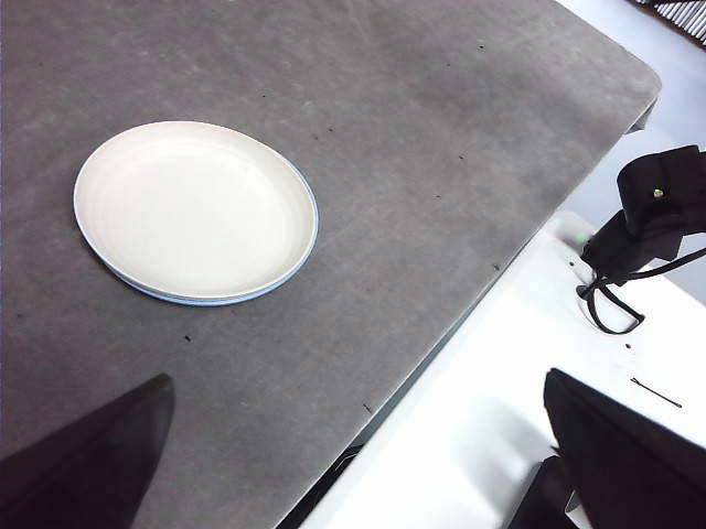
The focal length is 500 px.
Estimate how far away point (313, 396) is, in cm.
41.5
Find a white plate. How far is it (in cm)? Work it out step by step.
Pixel: (193, 211)
Edge pixels: (74, 213), (317, 213)
Size in pixels = 317 - 74 = 243 px
Real size ≈ 21.1 cm
Distance from the camera = focal length * real size / size in pixels = 500 * 21.1 / 243 = 43.4 cm
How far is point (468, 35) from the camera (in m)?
0.797
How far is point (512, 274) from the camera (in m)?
0.542
